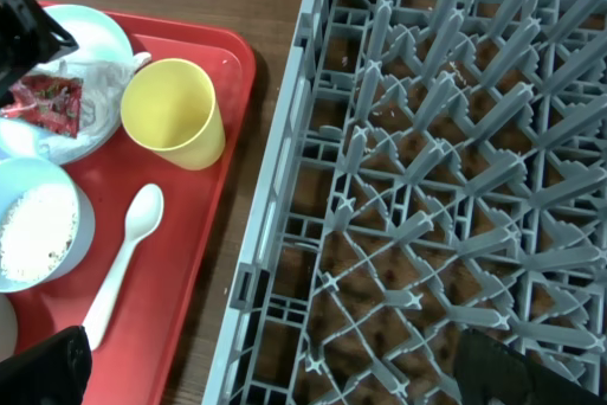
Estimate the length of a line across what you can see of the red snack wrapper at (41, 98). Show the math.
Real size: about 5.2 cm
Edges: (39, 126), (44, 75)
Apparent size = sqrt((44 - 39)^2 + (126 - 75)^2) = 51 px
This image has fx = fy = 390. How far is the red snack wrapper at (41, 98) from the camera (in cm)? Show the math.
Distance from the camera = focal length * real size / apparent size = 390 * 5.2 / 51 = 39.8 cm
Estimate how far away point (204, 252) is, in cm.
34.2
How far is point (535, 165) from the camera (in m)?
0.326
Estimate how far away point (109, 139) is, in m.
0.384
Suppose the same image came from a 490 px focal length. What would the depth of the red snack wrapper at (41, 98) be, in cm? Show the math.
Distance from the camera = focal length * real size / apparent size = 490 * 5.2 / 51 = 50.0 cm
